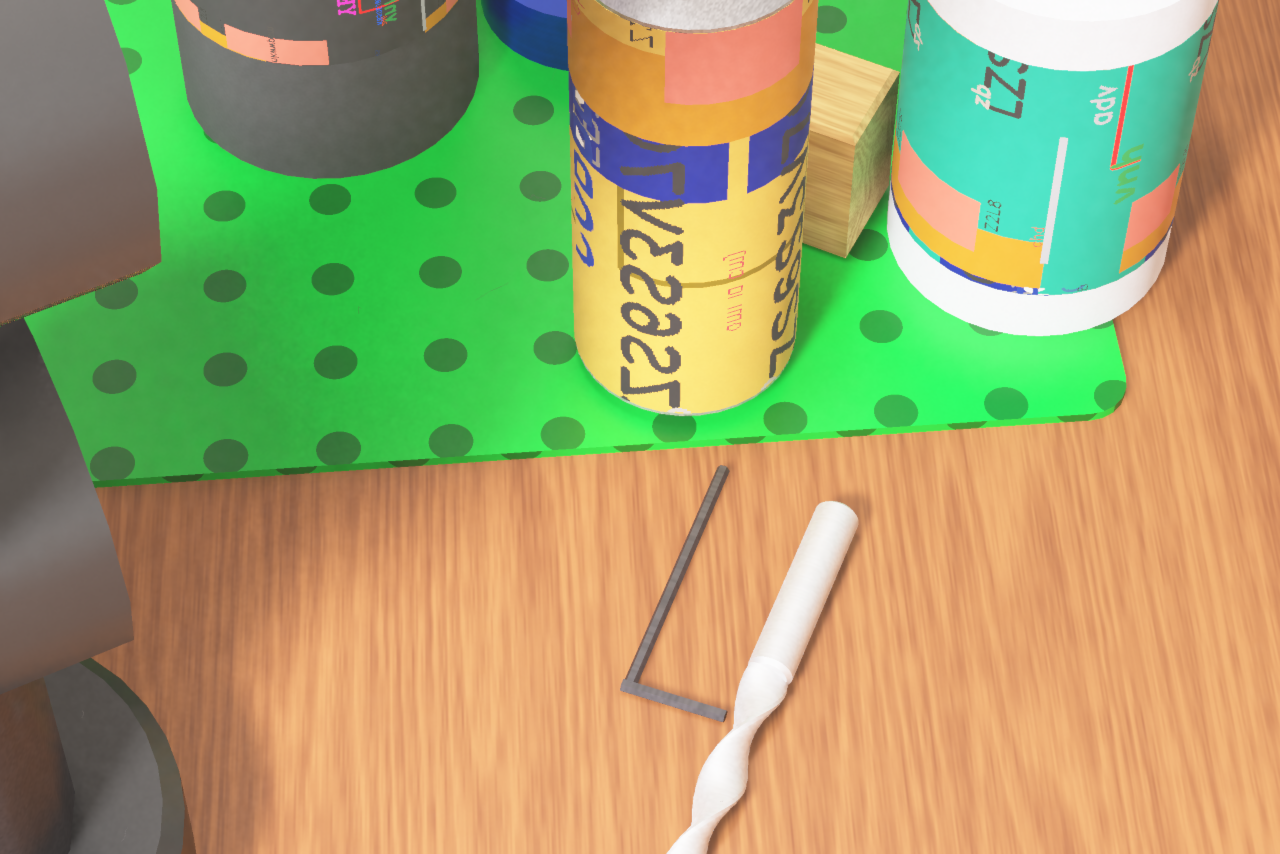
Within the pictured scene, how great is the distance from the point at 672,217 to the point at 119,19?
21.0cm

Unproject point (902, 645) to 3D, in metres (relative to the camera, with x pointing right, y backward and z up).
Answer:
(0.059, -0.687, -0.049)

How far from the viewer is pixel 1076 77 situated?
2.197ft

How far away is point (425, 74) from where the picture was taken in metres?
0.756

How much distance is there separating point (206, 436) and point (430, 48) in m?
0.112

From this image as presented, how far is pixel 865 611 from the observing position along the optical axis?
693 mm

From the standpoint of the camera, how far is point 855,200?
0.741 m

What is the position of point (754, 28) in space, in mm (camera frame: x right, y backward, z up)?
(23, -623, 81)

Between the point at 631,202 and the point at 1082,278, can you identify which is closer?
the point at 631,202

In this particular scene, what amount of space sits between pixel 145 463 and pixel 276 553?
0.040 meters

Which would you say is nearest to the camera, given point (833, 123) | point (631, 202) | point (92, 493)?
point (92, 493)

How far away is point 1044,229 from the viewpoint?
0.709 meters

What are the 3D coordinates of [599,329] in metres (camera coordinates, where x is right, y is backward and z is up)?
(-0.009, -0.709, 0.022)

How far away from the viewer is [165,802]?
0.622 meters

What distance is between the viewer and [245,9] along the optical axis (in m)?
0.727

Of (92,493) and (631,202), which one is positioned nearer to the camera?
(92,493)

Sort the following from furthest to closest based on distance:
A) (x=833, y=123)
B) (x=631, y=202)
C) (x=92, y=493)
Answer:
(x=833, y=123) → (x=631, y=202) → (x=92, y=493)

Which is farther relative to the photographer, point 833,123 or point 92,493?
point 833,123

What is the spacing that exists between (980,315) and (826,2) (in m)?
0.116

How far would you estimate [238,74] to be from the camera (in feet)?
2.453

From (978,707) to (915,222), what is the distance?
0.407 ft

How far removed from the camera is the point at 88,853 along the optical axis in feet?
2.015

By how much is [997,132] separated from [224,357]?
0.192 m
